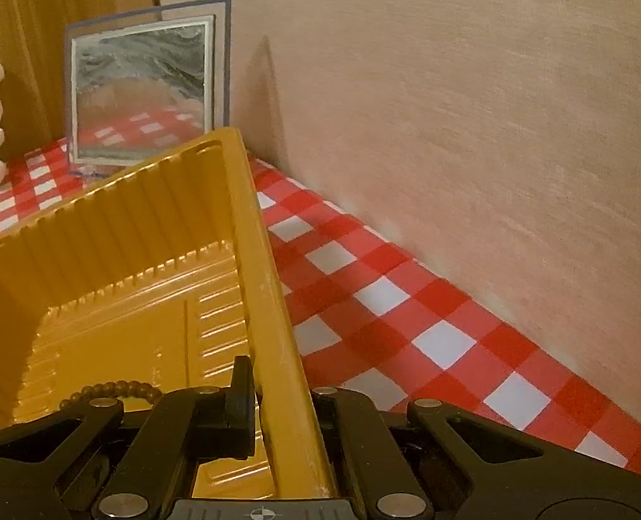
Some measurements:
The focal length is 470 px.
The distance between the lens and the spot at pixel column 151, row 472 is 2.5 inches.
The spot at pixel column 587, row 102 and the spot at pixel column 16, row 143 differ in depth, and the closer of them is the spot at pixel column 587, row 102.
distance from the spot at pixel column 16, row 143 to the spot at pixel column 173, row 446 is roughly 26.4 inches
The distance from the camera to the spot at pixel column 85, row 168 minus the distance to the spot at pixel column 389, row 446 comes out to 15.1 inches.
The distance separating the spot at pixel column 151, row 472 and the spot at pixel column 389, row 446 is roughly 1.5 inches.
The distance of the spot at pixel column 85, row 168 from the spot at pixel column 62, row 442 is about 18.0 inches.
The spot at pixel column 62, row 442 appears at a camera distance of 2.8 inches.
The distance between the lens and the spot at pixel column 173, row 446 is 2.8 inches.
